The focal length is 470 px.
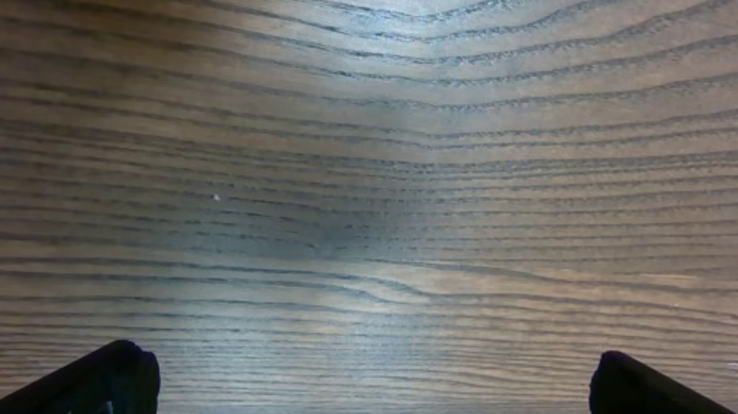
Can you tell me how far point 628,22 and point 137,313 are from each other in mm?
200

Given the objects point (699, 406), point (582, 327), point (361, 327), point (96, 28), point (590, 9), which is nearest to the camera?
point (699, 406)

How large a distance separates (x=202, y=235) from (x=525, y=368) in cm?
15.4

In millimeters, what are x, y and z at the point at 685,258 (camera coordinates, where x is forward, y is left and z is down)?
(206, -139, 23)

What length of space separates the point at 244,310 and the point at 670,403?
0.461ft

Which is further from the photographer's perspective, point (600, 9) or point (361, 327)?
point (361, 327)

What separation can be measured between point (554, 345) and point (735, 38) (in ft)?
0.460

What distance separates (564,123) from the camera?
169 millimetres

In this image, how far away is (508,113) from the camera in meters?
0.164

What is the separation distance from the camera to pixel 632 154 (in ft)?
0.589

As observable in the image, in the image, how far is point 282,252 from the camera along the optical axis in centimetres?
17.0

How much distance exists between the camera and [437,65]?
0.153 meters

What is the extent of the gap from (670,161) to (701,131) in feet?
0.051

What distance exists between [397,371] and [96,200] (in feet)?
0.440

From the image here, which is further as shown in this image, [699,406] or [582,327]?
[582,327]

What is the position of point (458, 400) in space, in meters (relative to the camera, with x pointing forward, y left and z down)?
(0.216, -0.041, 0.089)

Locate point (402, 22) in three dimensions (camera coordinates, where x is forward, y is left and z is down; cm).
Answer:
(14.6, -1.0, -5.7)

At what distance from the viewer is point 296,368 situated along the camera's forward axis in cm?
19.3

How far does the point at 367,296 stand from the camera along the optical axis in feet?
0.604

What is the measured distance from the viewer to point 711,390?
24.7cm

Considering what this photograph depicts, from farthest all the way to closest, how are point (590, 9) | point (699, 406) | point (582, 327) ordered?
point (582, 327) > point (590, 9) > point (699, 406)

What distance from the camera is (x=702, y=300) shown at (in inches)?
8.60

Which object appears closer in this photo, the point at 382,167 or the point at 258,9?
the point at 258,9
